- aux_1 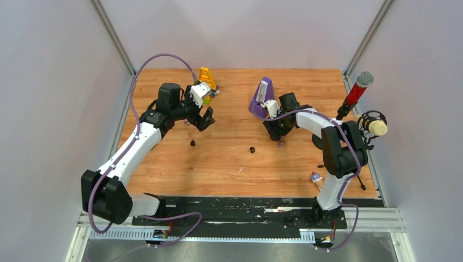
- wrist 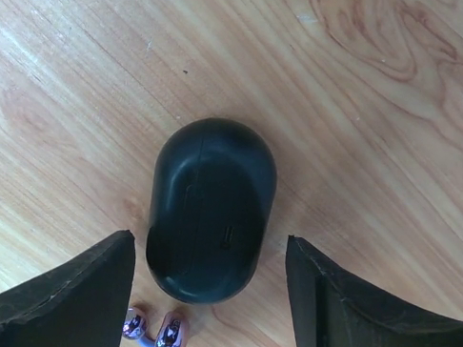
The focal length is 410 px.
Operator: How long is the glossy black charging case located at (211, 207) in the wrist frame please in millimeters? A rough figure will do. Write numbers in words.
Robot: Sixty-four millimetres.
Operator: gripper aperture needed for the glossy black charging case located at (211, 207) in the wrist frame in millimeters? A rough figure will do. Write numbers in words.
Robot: Thirty-nine millimetres.
